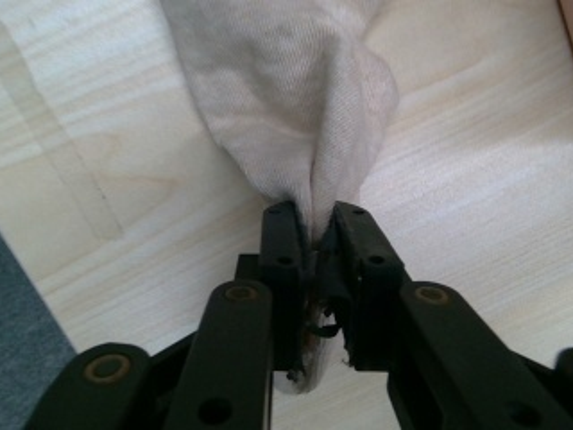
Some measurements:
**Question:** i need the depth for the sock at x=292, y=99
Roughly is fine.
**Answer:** Somewhere near 103 mm.

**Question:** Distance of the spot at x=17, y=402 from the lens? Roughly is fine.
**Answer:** Around 793 mm.

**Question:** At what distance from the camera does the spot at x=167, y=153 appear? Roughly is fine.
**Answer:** That's 128 mm.

